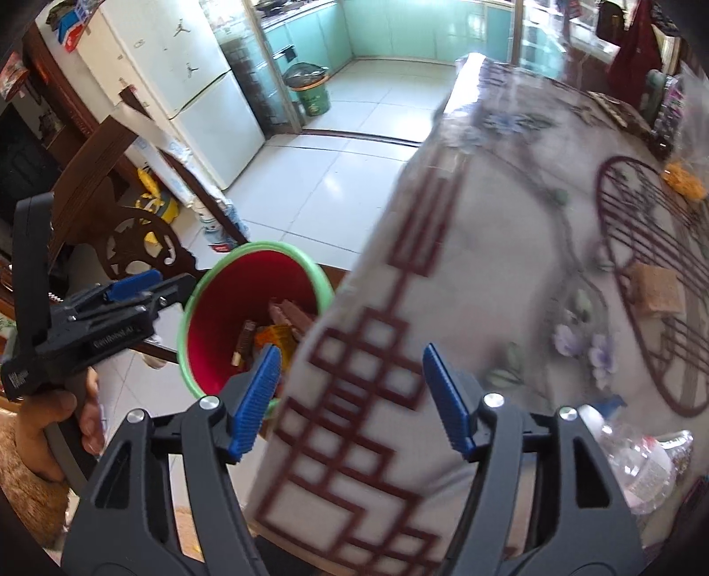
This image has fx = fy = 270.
- the spot at pixel <449, 110> depth (from camera): 335 millimeters
- spatial distance the spot at pixel <366, 208> to the spot at pixel <252, 476>: 1248 millimeters
- larger camera distance the spot at pixel <161, 137> or the spot at pixel <366, 208>: The spot at pixel <366, 208>
- the spot at pixel <340, 44> depth: 1832 millimeters
- the spot at pixel <252, 476> compared to the spot at pixel <541, 351>, nearer: The spot at pixel <541, 351>
- est. distance the spot at pixel <449, 110> to the spot at pixel <541, 351>: 347 millimeters
- the spot at pixel <395, 99> depth estimate: 1616 millimeters
